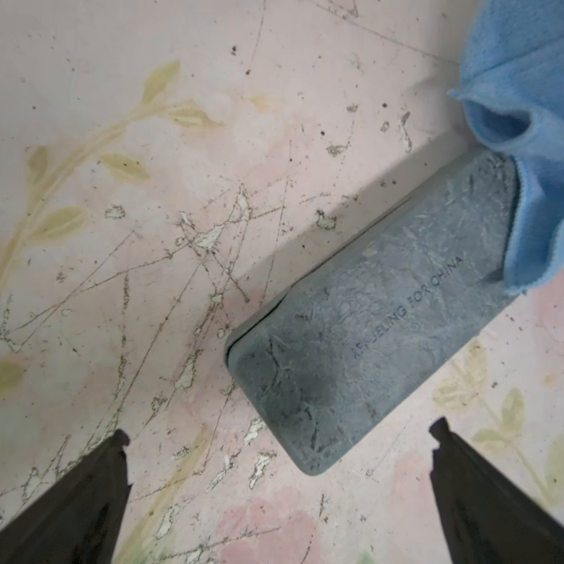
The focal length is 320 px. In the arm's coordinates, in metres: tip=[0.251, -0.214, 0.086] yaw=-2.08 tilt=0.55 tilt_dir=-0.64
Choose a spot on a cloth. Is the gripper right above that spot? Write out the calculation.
Cloth: pixel (558, 63)
Spot straight below the gripper: (275, 410)
Offset right in the picture ≈ 0.139 m
Offset up in the picture ≈ 0.150 m
Picture right, in the arm's axes = (cos(yaw), sin(yaw)) = (cos(-2.08), sin(-2.08)) = (-0.487, -0.873)
Picture up, in the arm's axes = (-sin(yaw), cos(yaw)) = (0.873, -0.487)
Move = offset right · picture right + offset up · picture up = 0.139 · (-0.487, -0.873) + 0.150 · (0.873, -0.487) = (0.063, -0.194) m
New position = tip + move = (0.251, -0.214) + (0.063, -0.194) = (0.314, -0.408) m
Distance to move = √(0.063² + (-0.194)²) = 0.204 m
Lined up (within 0.02 m)? 0.204 ≥ 0.02, so no
